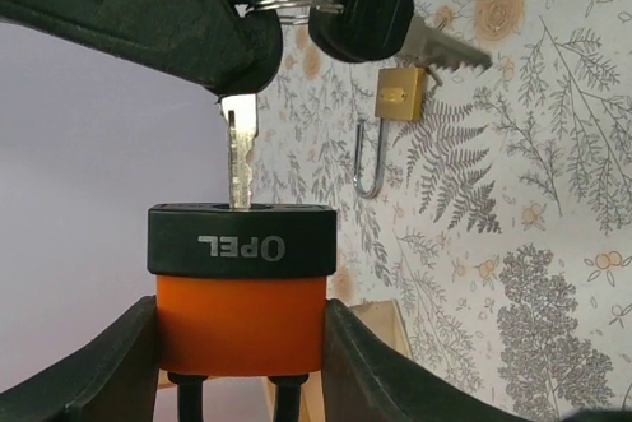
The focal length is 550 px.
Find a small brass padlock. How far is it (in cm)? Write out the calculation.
Location: (390, 110)
Edges: (398, 120), (404, 66)
Apparent size = sqrt((404 - 398)^2 + (120 - 66)^2) = 54 px
Real size ≈ 4.6 cm
Distance = focal length * real size / apparent size = 550 * 4.6 / 54 = 46.9 cm
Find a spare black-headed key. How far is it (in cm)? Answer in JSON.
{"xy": [365, 12], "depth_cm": 12.9}
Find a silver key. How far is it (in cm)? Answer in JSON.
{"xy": [240, 154], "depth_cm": 13.1}
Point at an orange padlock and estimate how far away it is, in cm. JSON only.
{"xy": [242, 314], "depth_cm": 12.8}
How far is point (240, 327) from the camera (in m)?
0.129
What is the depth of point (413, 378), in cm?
8.9
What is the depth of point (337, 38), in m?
0.131
